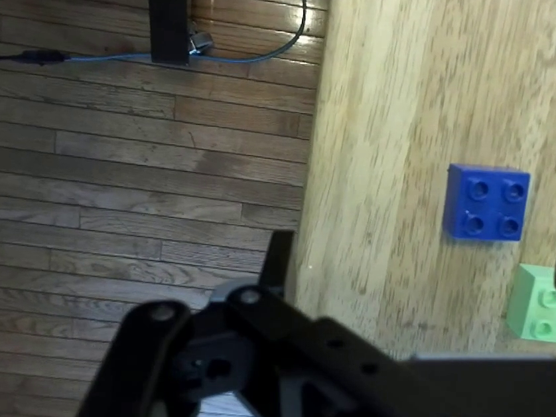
Q1. how far is the blue lego block near (485, 190) from the light green block near (544, 321) in real life
(in millimeters) Digits only.
A1. 68

Q2. What's the blue lego block near (485, 190)'s width? (in millimeters) Digits only.
A2. 35

Q3. I want to know how far the light green block near (544, 321) is from the camera. (in millimeters) Digits only.
A3. 225

